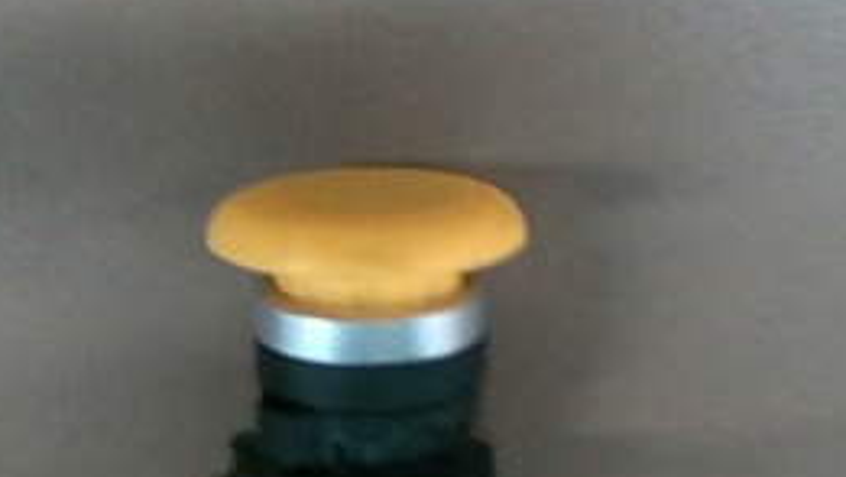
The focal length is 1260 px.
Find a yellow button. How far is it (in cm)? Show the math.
Pixel: (361, 238)
Endpoints: (209, 243), (523, 243)
Size in the image = 523 - 209 = 314 px
True size ≈ 3.9 cm
Depth = focal length · true size / size in the image = 1260 · 3.9 / 314 = 15.6 cm
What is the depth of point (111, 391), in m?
0.183
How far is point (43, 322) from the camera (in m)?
0.181
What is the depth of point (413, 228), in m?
0.154
